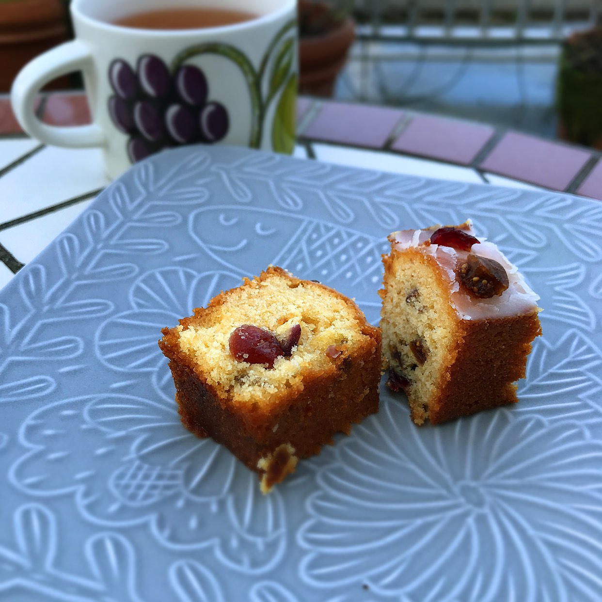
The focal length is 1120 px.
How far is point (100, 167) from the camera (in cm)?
39.5
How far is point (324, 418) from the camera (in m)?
0.28
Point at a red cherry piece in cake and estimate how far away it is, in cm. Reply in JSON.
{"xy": [254, 345], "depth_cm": 27.3}
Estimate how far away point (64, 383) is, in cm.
28.2
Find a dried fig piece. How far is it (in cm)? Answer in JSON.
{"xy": [482, 276], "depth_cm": 27.4}
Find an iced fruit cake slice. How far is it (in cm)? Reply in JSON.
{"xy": [453, 322], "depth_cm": 27.6}
